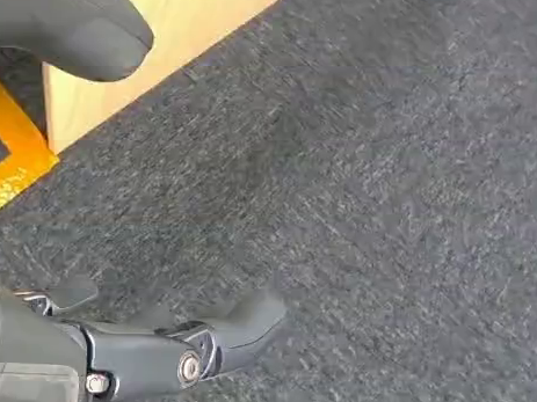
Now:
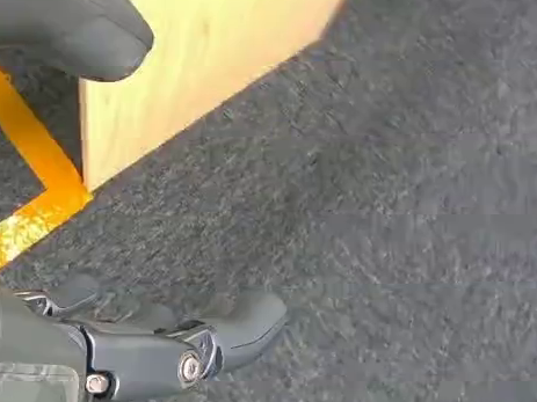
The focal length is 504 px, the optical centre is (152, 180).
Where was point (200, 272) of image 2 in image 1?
[167, 230]
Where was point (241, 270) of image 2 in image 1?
[208, 227]
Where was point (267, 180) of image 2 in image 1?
[230, 139]
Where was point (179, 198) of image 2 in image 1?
[145, 159]
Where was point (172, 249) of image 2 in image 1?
[139, 208]
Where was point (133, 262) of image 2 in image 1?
[101, 222]
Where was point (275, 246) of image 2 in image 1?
[239, 202]
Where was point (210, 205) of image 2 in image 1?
[175, 165]
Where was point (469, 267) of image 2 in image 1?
[421, 215]
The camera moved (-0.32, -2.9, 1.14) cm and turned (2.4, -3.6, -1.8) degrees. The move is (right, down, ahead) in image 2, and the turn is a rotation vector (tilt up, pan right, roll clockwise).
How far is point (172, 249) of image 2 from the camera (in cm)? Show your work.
In image 1: (139, 208)
Lens distortion: small
With the camera's turn undone = (139, 208) rotated by (-2.4, 3.6, 1.8) degrees = (169, 229)
Parallax in y = 229 - 249 = -20 px
Pixels from centre = 229 - 180 = 49 px
Depth = (focal length × move down - pixels from centre × move ahead) / parallax = (504 × (-2.9) - 49 × 1.14) / (-20) = (-1461.6 - 55.86) / (-20) = -1517.46 / (-20) = 75.9 cm
